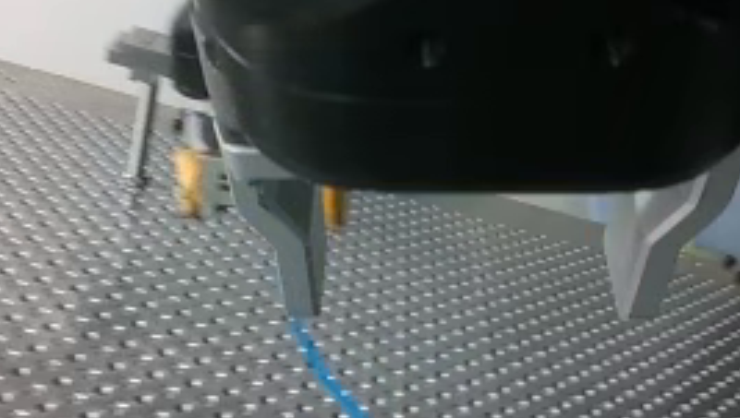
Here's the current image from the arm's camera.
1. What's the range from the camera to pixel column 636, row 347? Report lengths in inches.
roughly 23.6 inches
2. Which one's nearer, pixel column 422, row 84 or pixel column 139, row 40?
pixel column 422, row 84
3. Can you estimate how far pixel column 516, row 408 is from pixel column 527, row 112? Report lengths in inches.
roughly 17.2 inches
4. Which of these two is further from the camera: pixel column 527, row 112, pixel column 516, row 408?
pixel column 516, row 408
